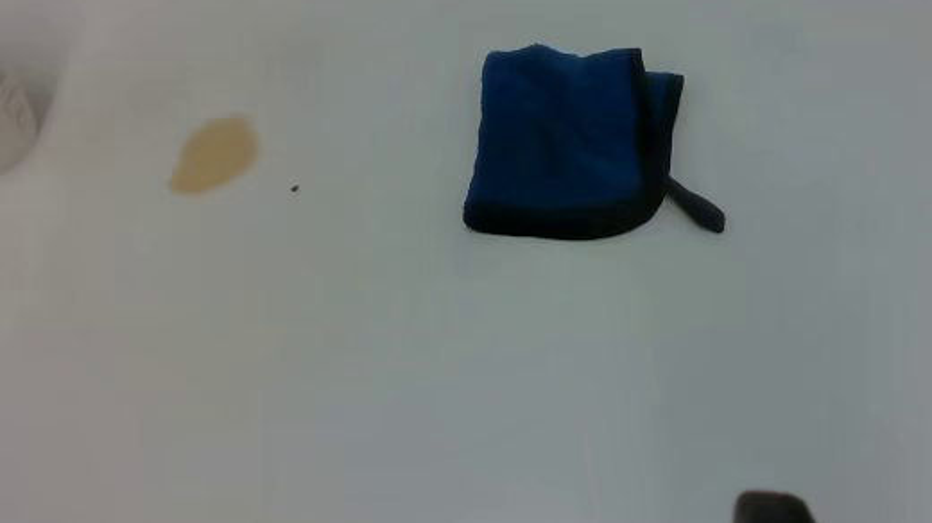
* **the stain at <221, 149> aperture needed:** 5.0 centimetres
* **camera depth of the blue rag:** 59.1 centimetres
